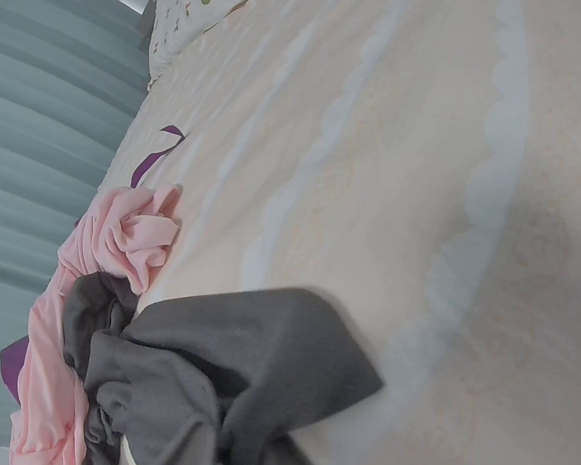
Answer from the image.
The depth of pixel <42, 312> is one hundred forty millimetres.
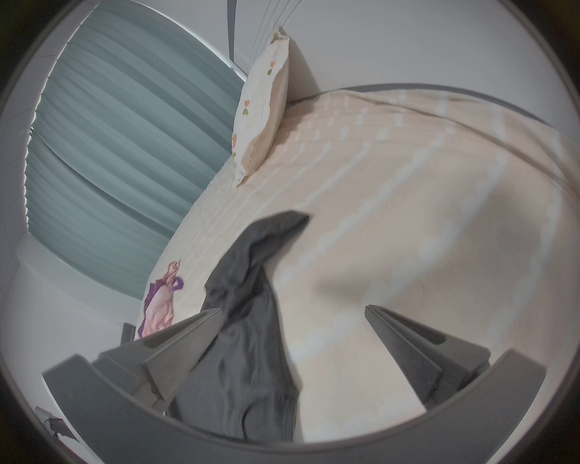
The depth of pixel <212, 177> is one thousand two hundred ninety-four millimetres.
